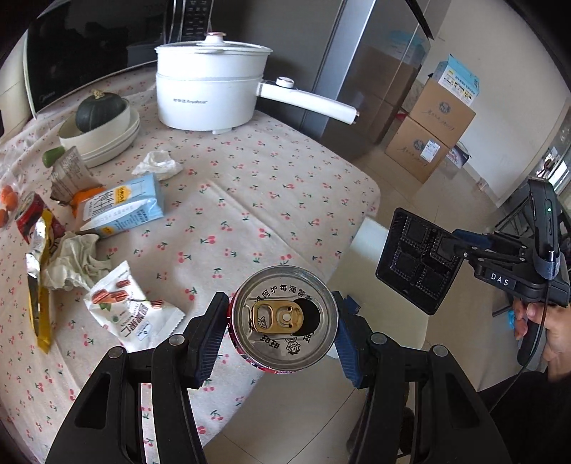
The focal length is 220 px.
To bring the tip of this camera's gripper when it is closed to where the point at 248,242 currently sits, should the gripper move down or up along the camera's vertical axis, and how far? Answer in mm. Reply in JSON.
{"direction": "up", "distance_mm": 33}

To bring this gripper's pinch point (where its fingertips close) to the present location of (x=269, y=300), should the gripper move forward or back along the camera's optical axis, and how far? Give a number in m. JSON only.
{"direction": "back", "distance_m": 0.036}

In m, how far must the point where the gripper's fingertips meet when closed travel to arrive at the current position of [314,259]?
0.136

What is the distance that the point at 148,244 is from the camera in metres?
0.223

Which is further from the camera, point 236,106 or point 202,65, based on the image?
point 236,106

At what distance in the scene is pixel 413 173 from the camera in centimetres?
119.6

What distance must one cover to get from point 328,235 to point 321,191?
0.293 feet

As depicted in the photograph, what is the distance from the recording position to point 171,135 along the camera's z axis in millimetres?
352

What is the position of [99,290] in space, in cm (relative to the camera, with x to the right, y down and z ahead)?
(-17.8, 4.9, 15.9)

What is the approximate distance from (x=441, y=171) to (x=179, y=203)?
211.8 centimetres

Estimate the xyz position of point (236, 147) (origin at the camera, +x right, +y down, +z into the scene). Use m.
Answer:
(-0.076, -0.167, 0.363)

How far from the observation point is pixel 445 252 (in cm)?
20.6

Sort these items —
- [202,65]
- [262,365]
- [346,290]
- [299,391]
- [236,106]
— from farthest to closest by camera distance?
1. [346,290]
2. [299,391]
3. [236,106]
4. [202,65]
5. [262,365]

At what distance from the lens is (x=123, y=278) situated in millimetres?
165

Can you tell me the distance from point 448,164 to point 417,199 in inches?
53.47

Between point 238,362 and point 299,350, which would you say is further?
point 238,362

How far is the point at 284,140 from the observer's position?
414mm

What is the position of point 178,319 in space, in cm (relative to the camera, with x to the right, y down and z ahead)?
(-9.6, 7.5, 18.4)

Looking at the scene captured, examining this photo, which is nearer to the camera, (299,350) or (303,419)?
(299,350)

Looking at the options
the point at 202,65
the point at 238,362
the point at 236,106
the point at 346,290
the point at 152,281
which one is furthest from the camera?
the point at 346,290

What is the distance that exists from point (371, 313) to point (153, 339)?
51.4cm

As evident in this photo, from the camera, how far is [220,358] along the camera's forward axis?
0.581ft

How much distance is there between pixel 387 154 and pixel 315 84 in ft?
3.371

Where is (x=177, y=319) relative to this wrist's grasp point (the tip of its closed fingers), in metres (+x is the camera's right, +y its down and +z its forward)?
(-0.097, 0.041, 0.053)

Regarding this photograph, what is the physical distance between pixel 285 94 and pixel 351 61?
194 mm

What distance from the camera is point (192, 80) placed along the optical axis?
0.890 feet

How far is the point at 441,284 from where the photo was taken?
21.5 cm
